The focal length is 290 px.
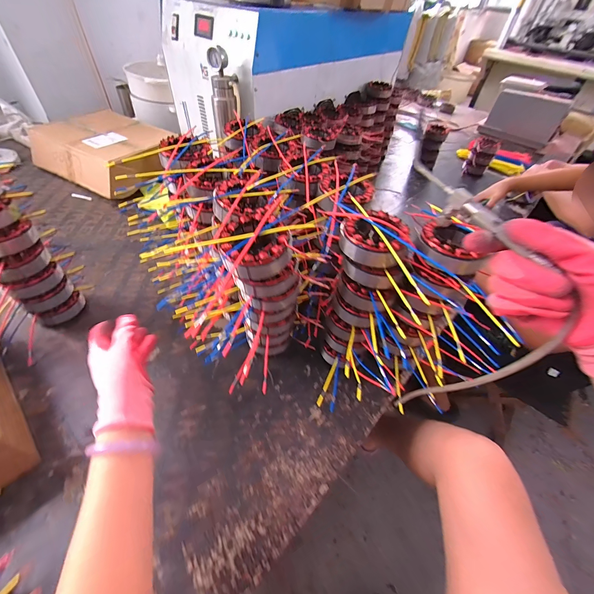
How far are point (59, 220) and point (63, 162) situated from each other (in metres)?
0.217

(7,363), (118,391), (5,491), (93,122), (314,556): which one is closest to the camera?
(118,391)

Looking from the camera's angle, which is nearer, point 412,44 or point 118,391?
point 118,391

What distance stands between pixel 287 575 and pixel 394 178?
1298 mm

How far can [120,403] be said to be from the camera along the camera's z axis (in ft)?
0.993

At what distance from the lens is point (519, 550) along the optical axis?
370 millimetres

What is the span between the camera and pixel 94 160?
78.9 centimetres

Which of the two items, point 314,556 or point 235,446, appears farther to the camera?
point 314,556

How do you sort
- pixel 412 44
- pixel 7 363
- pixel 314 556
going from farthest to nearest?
1. pixel 412 44
2. pixel 314 556
3. pixel 7 363

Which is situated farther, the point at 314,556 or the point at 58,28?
the point at 58,28

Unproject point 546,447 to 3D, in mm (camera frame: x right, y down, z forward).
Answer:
(840, 507, 963)

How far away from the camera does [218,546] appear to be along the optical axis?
1.136 feet

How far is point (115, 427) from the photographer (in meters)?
0.290

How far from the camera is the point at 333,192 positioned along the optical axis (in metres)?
0.413

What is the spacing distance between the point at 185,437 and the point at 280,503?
165 mm

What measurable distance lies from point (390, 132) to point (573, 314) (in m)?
1.134

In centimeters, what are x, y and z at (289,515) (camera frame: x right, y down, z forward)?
(-1.0, 28.3, 37.2)

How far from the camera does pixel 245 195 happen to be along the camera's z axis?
0.390 m

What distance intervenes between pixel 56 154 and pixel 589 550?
1875 mm

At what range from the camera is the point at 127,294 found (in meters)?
0.600

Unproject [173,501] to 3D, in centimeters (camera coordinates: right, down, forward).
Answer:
(-16.0, 26.5, 37.2)

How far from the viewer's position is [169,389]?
1.542 ft

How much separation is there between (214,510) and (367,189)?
0.497 metres
